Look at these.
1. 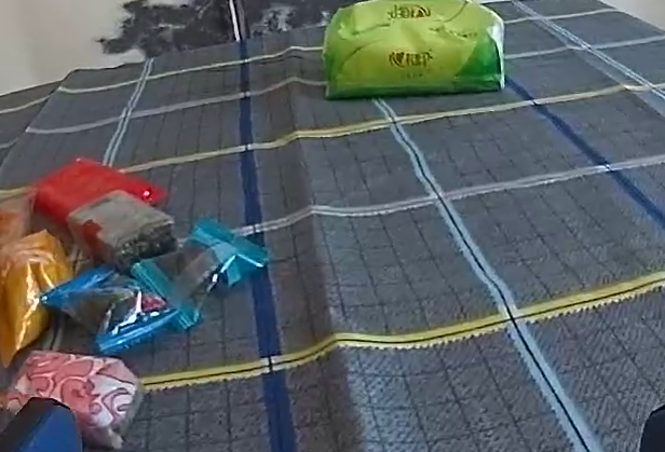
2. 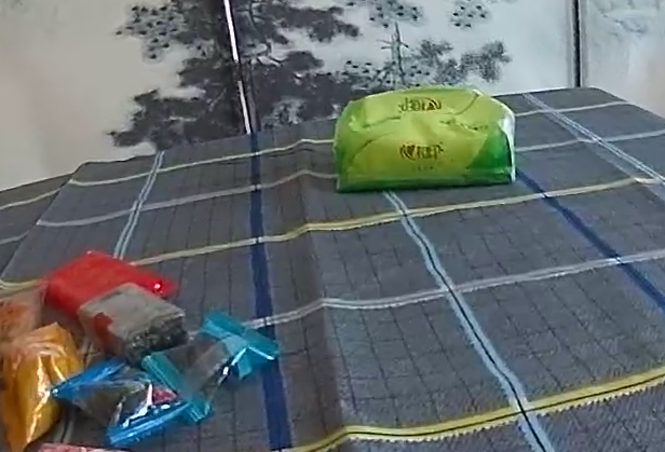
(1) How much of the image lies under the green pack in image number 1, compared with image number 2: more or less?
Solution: more
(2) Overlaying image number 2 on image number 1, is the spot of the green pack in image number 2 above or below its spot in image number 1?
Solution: below
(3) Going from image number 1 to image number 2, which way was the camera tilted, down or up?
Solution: up
